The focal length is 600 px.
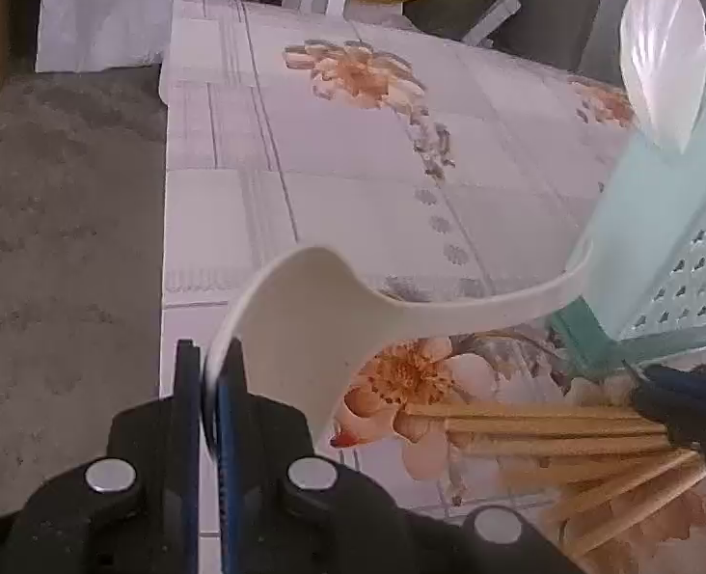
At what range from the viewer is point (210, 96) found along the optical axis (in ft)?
1.144

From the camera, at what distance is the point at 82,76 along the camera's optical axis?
1.217m

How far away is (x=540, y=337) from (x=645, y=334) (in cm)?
5.2

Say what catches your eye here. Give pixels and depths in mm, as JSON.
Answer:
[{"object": "white plastic ladle", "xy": [309, 331], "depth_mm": 146}]

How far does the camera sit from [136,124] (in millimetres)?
1120

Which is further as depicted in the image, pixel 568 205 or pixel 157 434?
pixel 568 205

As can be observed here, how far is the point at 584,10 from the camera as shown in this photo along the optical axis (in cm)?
162.8

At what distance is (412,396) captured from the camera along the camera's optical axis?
0.223m

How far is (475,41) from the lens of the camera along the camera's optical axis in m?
1.945

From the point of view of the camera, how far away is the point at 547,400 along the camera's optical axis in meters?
0.240

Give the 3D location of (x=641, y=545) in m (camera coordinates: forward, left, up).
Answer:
(0.196, -0.118, -0.100)

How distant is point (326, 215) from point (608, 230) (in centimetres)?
13.5

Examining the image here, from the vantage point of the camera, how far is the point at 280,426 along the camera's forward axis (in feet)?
0.310

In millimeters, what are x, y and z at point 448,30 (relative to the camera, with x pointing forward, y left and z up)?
(1849, -354, 834)

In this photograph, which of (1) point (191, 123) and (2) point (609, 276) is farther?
(1) point (191, 123)

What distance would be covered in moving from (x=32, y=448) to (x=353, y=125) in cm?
52.0

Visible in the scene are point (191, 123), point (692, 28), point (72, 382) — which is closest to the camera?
point (692, 28)

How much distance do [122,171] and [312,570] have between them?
3.434 ft
